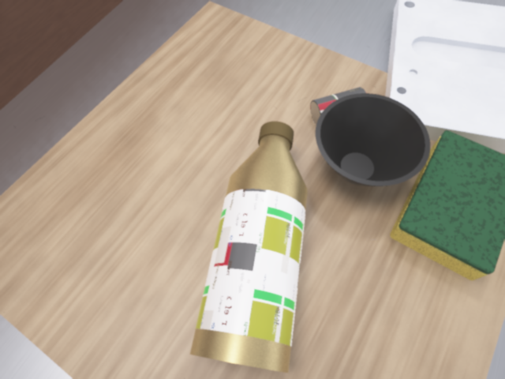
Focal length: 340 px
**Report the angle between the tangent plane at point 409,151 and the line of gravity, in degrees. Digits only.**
28

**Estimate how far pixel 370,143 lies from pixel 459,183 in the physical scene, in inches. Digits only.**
3

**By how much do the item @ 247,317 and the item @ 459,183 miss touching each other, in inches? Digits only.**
3

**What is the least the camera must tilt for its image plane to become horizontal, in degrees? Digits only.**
27

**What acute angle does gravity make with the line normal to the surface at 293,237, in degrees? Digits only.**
52

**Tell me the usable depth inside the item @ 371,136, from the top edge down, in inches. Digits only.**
2

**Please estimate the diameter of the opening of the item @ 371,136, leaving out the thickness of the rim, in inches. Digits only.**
3

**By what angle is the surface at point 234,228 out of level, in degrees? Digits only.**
30

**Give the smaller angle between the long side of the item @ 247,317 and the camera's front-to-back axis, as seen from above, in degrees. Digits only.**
12

